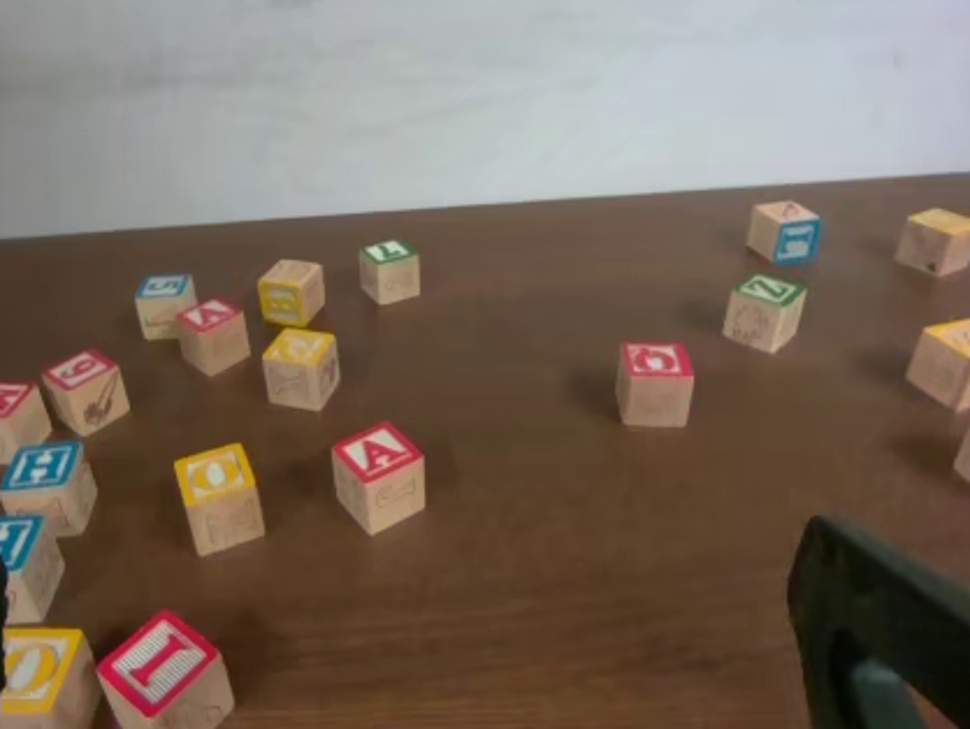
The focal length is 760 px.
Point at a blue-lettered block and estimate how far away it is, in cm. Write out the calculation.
Pixel: (45, 486)
Edge pixels: (11, 463), (95, 499)
Size in the image = √((95 − 11)² + (499 − 463)²) = 91 px
Physical size ≈ 4.0 cm
Depth = focal length × physical size ÷ size in the image = 760 × 4.0 ÷ 91 = 33.4 cm
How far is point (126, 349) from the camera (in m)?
0.480
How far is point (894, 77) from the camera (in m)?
0.586
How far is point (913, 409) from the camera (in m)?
0.374
